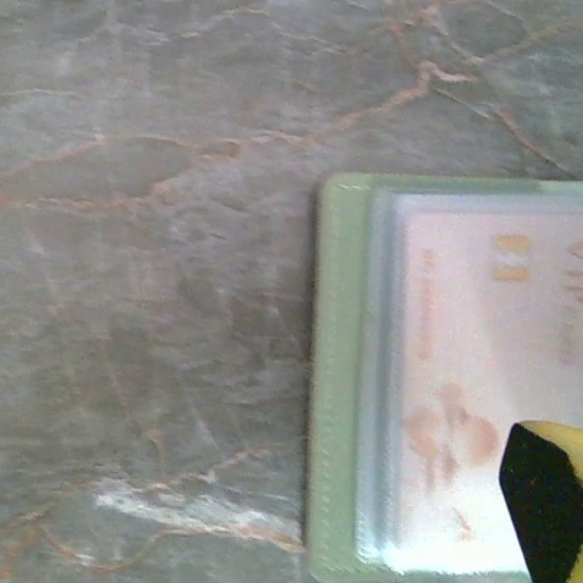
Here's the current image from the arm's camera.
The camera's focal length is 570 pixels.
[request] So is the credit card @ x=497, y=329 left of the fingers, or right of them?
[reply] right
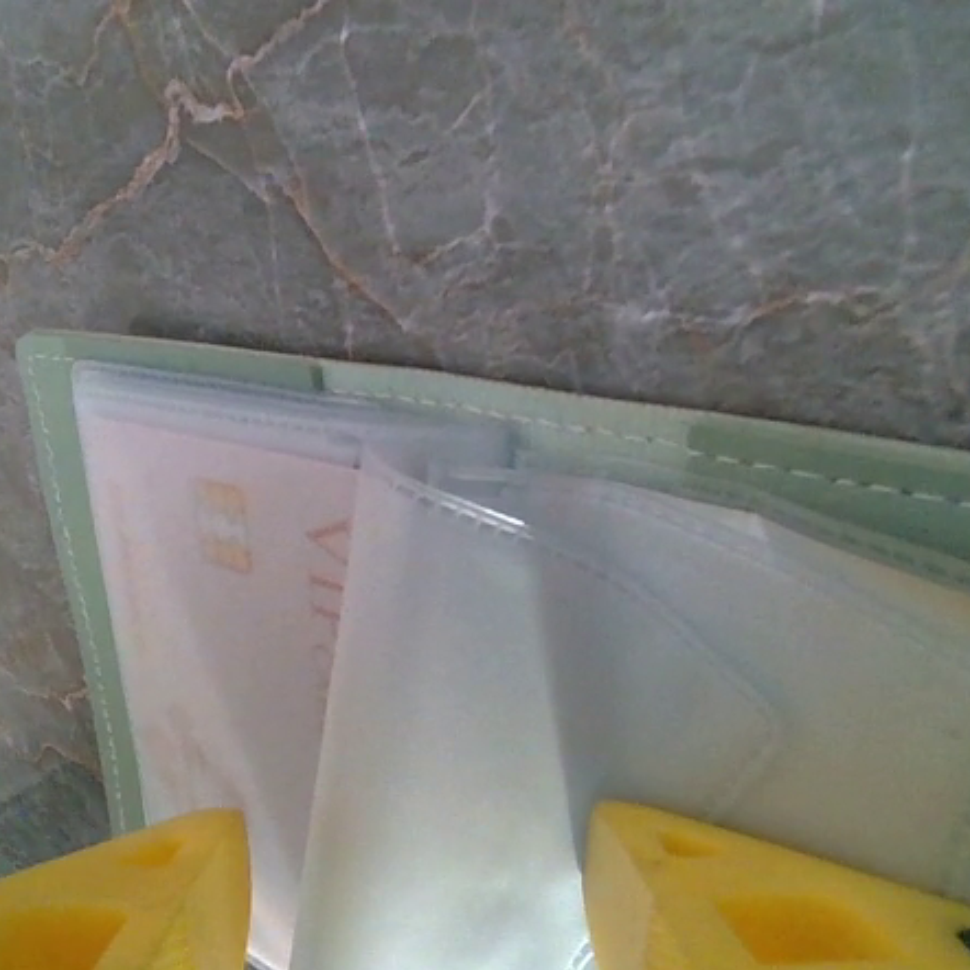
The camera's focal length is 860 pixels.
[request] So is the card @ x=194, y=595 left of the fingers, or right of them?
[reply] left
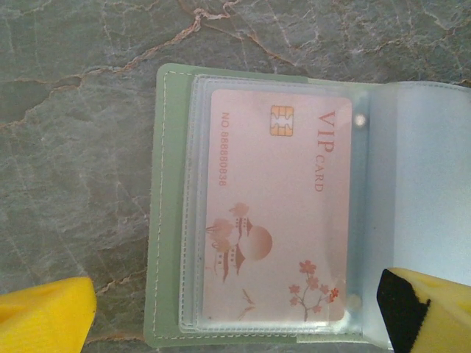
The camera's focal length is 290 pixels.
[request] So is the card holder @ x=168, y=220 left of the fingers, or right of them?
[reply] left
